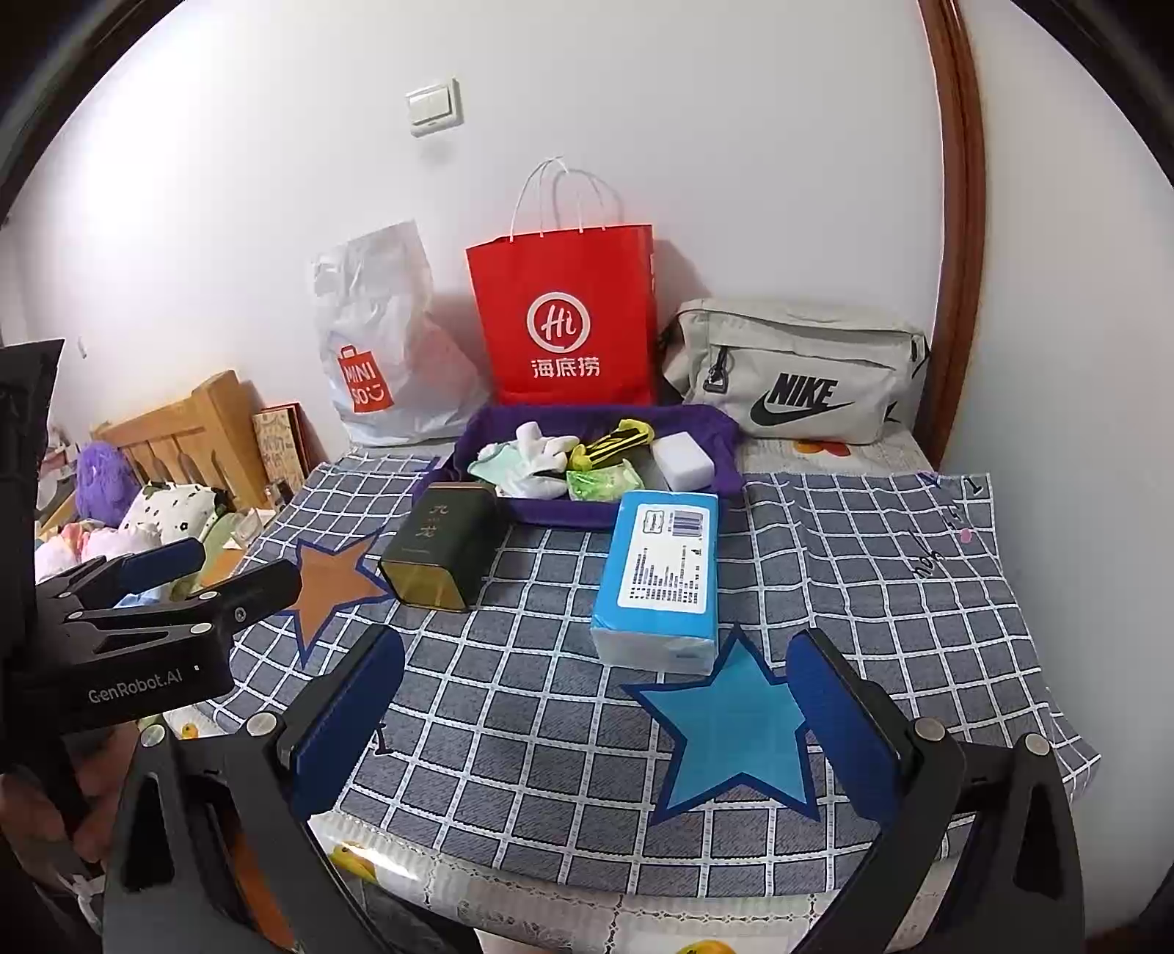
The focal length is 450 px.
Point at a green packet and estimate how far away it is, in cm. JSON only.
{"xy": [605, 485], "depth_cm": 47.3}
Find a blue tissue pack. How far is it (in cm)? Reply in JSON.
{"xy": [654, 617], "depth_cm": 30.7}
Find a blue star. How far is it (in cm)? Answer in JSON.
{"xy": [735, 726], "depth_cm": 28.3}
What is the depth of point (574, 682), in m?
0.329
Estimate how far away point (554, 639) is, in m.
0.365
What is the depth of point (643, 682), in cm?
32.4
